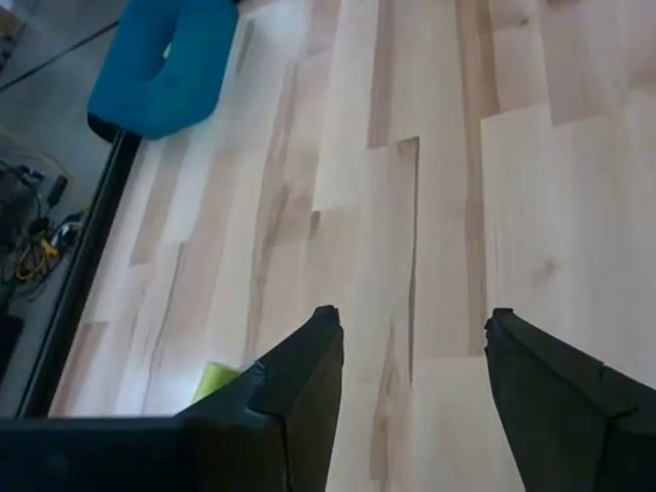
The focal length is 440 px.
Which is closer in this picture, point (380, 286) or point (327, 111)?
point (380, 286)

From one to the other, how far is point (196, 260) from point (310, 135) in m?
0.146

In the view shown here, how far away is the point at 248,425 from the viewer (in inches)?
2.10

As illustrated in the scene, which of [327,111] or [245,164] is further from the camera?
[245,164]

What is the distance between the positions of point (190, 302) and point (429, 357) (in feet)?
0.713

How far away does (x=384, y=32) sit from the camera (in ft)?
1.238

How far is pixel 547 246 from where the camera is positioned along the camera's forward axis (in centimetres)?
22.7

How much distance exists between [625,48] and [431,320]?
0.199m

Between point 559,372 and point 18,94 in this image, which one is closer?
point 559,372

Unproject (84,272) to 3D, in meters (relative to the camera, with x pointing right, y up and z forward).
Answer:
(-0.246, -0.027, 0.476)

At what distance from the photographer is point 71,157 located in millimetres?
2973

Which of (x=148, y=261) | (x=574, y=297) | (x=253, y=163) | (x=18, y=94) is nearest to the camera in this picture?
(x=574, y=297)

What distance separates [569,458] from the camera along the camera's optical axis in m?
0.064

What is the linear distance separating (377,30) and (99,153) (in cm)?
276.8

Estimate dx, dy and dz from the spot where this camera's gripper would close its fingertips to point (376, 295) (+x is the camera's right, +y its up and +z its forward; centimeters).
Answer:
(0.9, -1.1, 17.0)

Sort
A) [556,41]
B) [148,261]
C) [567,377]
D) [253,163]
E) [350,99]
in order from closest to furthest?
[567,377]
[556,41]
[350,99]
[253,163]
[148,261]

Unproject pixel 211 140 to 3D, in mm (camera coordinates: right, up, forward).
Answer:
(-116, 107, 461)

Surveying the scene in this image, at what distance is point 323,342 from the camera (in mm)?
85

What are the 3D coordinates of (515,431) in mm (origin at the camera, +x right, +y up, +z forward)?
(37, -37, 84)

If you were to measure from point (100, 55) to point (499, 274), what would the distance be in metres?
3.936

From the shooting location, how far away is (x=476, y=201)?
262 millimetres

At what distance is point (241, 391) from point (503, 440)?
0.183m

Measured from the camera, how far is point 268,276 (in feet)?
1.111

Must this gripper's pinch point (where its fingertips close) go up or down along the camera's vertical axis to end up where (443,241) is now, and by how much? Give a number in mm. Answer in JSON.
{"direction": "up", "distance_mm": 23}

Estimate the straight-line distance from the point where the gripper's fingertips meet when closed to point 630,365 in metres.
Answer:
0.142

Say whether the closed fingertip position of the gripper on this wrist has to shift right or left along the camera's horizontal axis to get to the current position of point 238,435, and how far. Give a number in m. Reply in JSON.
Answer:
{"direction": "left", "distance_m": 0.031}

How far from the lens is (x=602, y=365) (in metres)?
0.071
